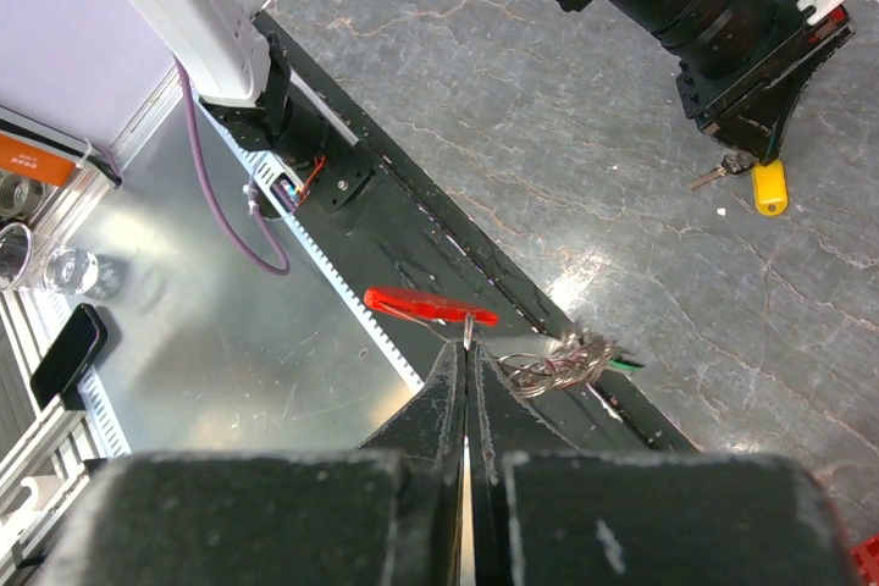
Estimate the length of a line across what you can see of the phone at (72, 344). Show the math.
Physical span ≈ 13.0 cm
Endpoints: (54, 397), (87, 304)
Span in the image = sqrt((87 - 54)^2 + (397 - 304)^2) = 99 px
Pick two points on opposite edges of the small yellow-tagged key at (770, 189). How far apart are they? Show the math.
Physical span ≈ 4.0 cm
Endpoints: (767, 165), (773, 214)
Span in the image = sqrt((773 - 767)^2 + (214 - 165)^2) = 49 px
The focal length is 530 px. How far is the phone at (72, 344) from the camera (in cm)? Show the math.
Distance = focal length * physical span / span in the image = 530 * 13.0 / 99 = 69.6 cm
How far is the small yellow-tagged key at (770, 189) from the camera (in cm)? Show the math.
Distance = focal length * physical span / span in the image = 530 * 4.0 / 49 = 43.3 cm
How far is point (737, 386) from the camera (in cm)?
39.9
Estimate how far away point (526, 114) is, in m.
0.516
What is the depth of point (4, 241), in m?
0.680
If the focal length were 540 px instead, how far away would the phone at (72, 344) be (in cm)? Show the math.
Distance = focal length * physical span / span in the image = 540 * 13.0 / 99 = 70.9 cm
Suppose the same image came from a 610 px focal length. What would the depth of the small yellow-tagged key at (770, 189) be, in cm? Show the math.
Distance = focal length * physical span / span in the image = 610 * 4.0 / 49 = 49.8 cm
